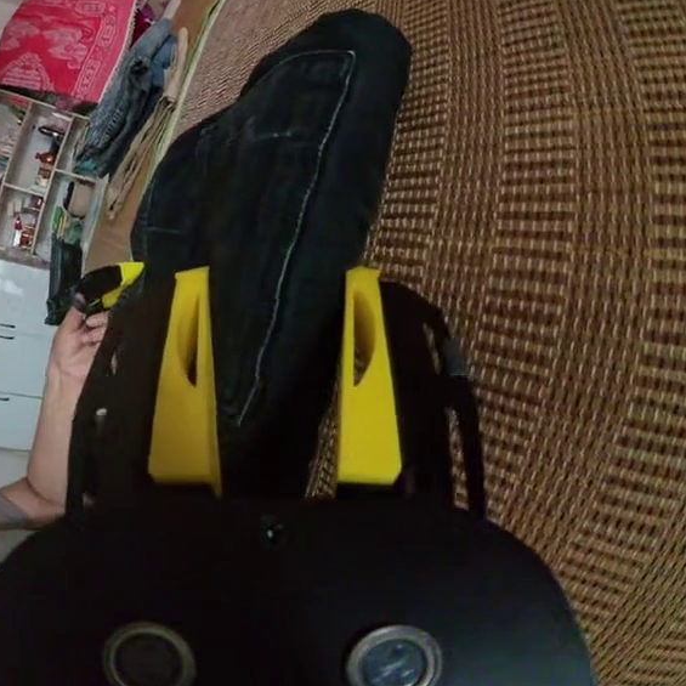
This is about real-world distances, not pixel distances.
Q1. Measure the spot at pixel (107,26) to the spot at pixel (83,190), straight line. Use a full sentence.
A1. In the real scene, the spot at pixel (107,26) and the spot at pixel (83,190) are separated by 1.59 metres, point to point.

Q2. From this vantage point, how far off is the spot at pixel (107,26)? Use a full sentence.
A2. The estimated depth of the spot at pixel (107,26) from the camera is 1.60 metres.

Q3. The spot at pixel (32,130) from the spot at pixel (62,149), distance? Use a full sentence.
A3. The Euclidean distance from the spot at pixel (32,130) to the spot at pixel (62,149) measures 0.38 metres.

